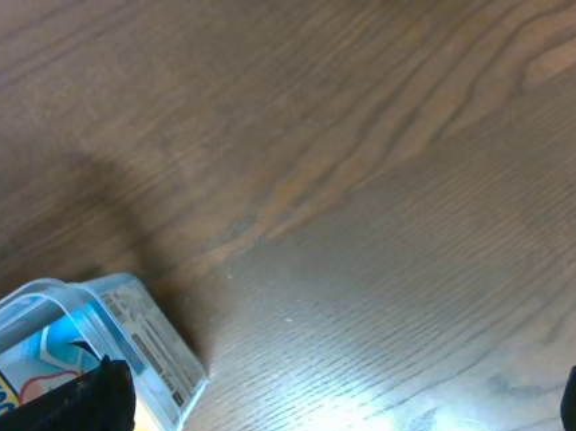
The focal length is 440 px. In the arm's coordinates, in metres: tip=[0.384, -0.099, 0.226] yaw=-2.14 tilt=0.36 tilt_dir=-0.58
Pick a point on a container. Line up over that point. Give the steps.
Container: pixel (39, 339)
Spot straight below the gripper: (347, 265)
Gap right in the image ≈ -0.220 m
Gap up in the image ≈ -0.052 m
Image right, in the arm's axes = (cos(yaw), sin(yaw)) = (cos(-2.14), sin(-2.14)) = (-0.539, -0.842)
Image up, in the arm's axes = (-sin(yaw), cos(yaw)) = (0.842, -0.539)
Move = gap right × image right + gap up × image up = -0.220 × (-0.539, -0.842) + (-0.052) × (0.842, -0.539) = (0.075, 0.213) m
New position = tip + move = (0.384, -0.099) + (0.075, 0.213) = (0.459, 0.114) m
Length of the move = √(0.075² + 0.213²) = 0.226 m
Lined up before moving (within 0.02 m)? 0.226 ≥ 0.02, so no
